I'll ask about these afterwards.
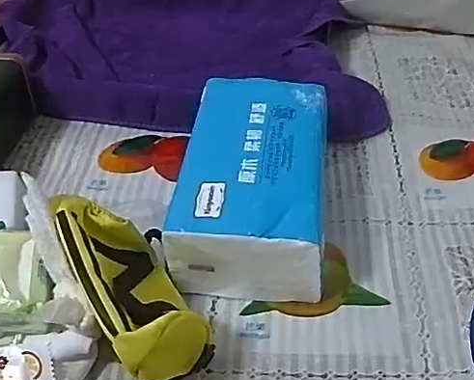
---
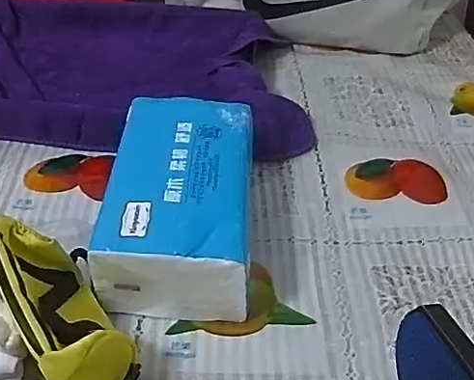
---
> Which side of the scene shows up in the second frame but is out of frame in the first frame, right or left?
right
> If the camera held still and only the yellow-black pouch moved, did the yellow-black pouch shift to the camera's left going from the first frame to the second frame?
yes
